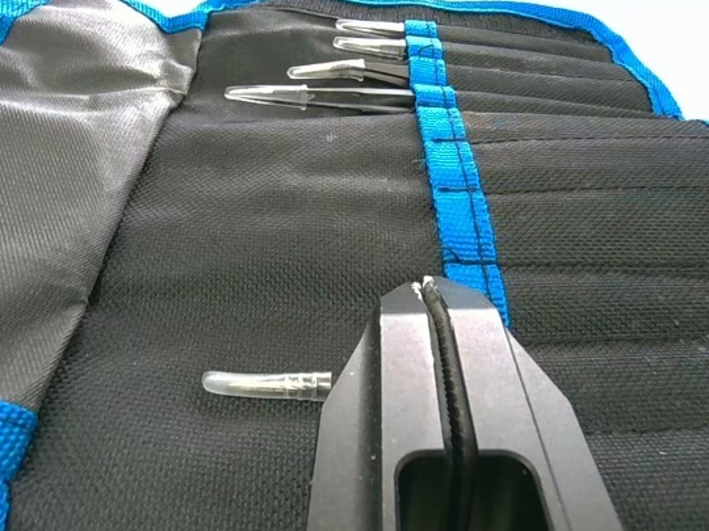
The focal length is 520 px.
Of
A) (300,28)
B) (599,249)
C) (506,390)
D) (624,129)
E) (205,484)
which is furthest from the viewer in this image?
(300,28)

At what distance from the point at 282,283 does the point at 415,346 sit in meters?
0.055

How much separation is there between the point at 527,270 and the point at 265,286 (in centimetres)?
6.2

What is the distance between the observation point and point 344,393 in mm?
69

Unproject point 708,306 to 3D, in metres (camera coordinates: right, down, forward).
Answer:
(0.083, 0.010, 0.117)

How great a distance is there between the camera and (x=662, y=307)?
0.117m

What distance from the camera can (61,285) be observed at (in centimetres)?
11.3

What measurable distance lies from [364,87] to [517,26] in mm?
80

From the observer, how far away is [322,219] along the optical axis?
129 millimetres

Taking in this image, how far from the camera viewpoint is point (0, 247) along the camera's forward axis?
11.0 centimetres

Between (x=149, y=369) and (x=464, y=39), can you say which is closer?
(x=149, y=369)

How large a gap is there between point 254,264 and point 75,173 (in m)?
0.051

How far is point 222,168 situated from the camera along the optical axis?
0.474 feet

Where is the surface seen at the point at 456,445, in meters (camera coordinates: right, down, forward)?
(0.012, 0.021, 0.060)

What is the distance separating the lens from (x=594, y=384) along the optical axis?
0.105m

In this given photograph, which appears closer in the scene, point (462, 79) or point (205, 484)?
point (205, 484)

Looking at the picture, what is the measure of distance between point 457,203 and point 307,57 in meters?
0.088

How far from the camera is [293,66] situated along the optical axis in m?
0.179

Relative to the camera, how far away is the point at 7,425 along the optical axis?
0.094 m

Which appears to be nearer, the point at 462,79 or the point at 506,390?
the point at 506,390

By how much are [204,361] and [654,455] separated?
9.2 cm

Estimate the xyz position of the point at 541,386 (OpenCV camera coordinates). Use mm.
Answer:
(24, 16, 66)

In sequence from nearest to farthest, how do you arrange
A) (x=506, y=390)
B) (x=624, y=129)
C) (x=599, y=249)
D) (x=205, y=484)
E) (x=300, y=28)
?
(x=506, y=390) → (x=205, y=484) → (x=599, y=249) → (x=624, y=129) → (x=300, y=28)
